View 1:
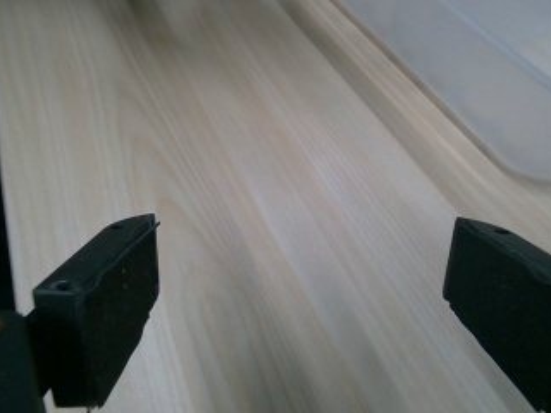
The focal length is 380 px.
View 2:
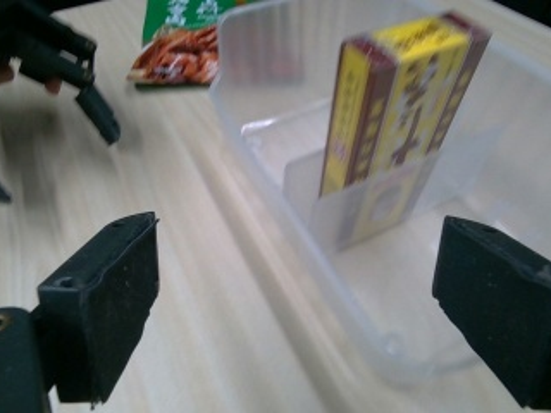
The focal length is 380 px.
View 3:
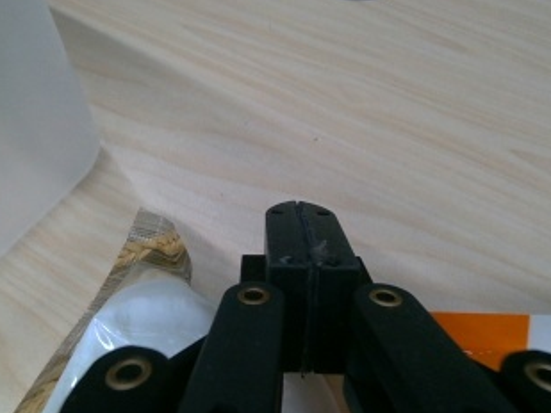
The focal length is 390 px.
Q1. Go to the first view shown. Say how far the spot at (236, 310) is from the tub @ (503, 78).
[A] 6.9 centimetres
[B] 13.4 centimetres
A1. B

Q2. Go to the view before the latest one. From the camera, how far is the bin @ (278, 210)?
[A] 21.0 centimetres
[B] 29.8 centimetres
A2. A

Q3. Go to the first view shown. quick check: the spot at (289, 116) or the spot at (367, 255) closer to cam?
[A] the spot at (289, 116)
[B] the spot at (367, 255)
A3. B

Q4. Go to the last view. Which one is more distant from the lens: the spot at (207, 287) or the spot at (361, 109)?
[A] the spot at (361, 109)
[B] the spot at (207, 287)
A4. A

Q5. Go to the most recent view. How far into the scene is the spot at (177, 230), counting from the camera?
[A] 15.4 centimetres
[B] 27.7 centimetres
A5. A

